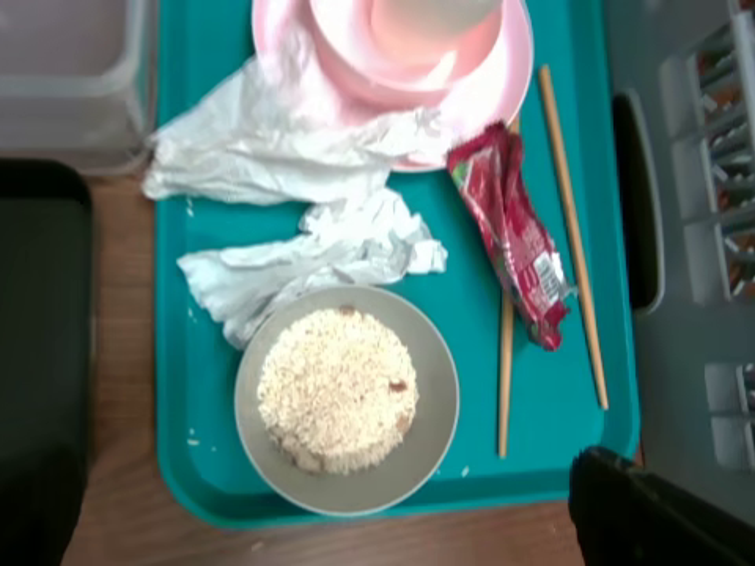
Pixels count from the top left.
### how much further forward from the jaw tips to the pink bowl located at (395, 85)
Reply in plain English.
Something like 24.1 centimeters.

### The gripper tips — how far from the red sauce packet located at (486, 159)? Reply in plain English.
I estimate 25.6 centimeters.

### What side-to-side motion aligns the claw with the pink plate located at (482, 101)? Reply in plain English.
From here, 10.0 centimeters right.

